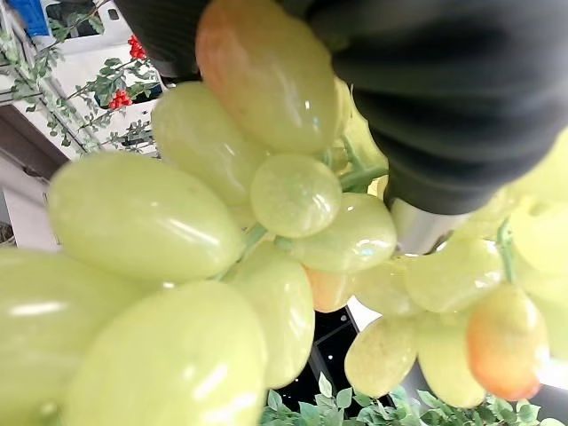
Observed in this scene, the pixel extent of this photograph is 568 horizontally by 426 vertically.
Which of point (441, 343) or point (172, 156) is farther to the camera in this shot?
point (441, 343)

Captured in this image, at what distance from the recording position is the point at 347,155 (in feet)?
0.311

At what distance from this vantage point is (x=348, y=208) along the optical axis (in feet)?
0.260

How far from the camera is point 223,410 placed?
0.057m

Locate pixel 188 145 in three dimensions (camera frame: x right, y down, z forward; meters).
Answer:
(-0.025, -0.021, 0.068)

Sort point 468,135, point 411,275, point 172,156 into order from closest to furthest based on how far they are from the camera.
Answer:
point 468,135, point 172,156, point 411,275

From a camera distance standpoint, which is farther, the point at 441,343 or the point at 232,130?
the point at 441,343

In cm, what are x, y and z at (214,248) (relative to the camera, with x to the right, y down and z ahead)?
(-1.7, 0.5, 6.3)

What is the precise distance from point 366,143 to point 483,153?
0.141ft

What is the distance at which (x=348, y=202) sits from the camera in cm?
8.0

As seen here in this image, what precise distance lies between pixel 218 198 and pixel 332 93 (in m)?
0.036

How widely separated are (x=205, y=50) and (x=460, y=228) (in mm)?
90

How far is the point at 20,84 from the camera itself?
623 millimetres

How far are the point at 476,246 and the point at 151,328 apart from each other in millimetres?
97

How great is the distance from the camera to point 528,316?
0.271ft

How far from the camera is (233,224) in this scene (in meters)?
0.069

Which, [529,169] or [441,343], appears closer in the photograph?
[529,169]

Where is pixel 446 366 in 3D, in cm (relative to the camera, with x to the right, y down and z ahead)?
(5.7, 5.0, 10.2)

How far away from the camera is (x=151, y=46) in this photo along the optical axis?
0.075 m

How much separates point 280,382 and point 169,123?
0.078 metres

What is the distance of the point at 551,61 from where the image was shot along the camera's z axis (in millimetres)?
42

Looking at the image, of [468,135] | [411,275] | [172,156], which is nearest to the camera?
[468,135]
